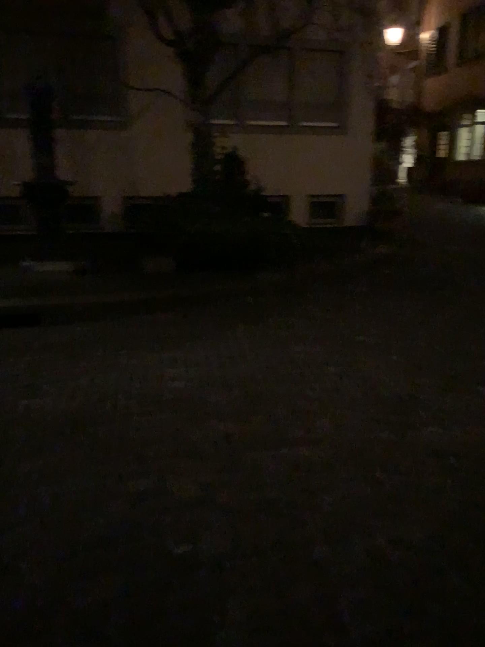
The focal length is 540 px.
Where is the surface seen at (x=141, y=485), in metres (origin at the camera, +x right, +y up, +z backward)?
(-0.43, -0.73, -2.31)

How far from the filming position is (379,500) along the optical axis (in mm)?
2223

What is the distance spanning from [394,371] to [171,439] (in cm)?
166

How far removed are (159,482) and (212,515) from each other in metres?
0.33

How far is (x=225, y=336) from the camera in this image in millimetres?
4324

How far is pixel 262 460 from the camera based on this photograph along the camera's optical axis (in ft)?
8.27

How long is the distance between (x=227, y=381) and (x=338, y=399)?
71 centimetres

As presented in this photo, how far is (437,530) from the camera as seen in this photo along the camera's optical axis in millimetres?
2035

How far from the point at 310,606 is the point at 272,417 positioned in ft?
4.32

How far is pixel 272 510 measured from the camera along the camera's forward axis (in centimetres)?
215

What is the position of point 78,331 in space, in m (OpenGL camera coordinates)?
(-1.36, -0.12, -4.47)

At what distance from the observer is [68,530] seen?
2.01 meters

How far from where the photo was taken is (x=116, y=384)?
11.1 feet

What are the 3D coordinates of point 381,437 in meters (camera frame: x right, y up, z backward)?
(0.71, -0.62, -2.74)

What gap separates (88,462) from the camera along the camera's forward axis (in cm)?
247

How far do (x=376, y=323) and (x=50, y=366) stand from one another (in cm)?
267

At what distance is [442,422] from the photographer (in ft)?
9.55
